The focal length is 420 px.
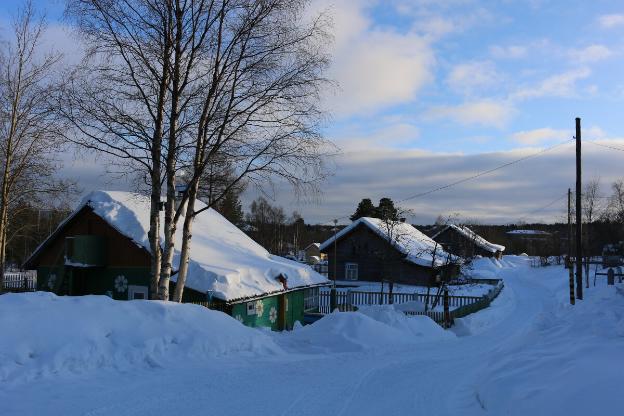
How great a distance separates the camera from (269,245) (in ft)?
209

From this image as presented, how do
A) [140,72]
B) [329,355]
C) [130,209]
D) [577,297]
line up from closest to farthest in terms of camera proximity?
[329,355]
[140,72]
[130,209]
[577,297]

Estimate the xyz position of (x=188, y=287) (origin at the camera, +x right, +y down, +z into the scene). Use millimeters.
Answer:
(-4148, 2663, 14039)

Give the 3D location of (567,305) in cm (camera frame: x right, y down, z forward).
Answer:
(765, 292, 1253)

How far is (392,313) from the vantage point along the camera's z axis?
1342cm

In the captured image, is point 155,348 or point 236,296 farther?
point 236,296

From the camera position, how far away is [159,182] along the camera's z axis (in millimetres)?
11078

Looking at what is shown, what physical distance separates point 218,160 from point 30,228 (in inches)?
677

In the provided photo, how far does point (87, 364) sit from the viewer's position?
21.5ft

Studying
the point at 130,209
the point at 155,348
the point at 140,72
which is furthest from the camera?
the point at 130,209

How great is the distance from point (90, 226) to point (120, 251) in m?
1.92

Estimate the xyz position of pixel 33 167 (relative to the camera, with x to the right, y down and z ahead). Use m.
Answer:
(-10.99, -1.59, 16.50)

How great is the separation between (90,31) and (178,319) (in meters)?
7.53

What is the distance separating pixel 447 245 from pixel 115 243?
1675 cm

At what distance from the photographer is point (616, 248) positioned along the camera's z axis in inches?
1353

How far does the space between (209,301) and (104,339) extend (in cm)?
594

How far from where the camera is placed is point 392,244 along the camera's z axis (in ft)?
90.3

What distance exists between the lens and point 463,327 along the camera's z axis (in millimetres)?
14844

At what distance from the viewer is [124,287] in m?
16.6

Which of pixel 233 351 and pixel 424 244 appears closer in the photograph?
pixel 233 351

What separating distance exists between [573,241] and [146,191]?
44793 millimetres

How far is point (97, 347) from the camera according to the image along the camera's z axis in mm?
6855

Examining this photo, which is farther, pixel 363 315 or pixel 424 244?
pixel 424 244
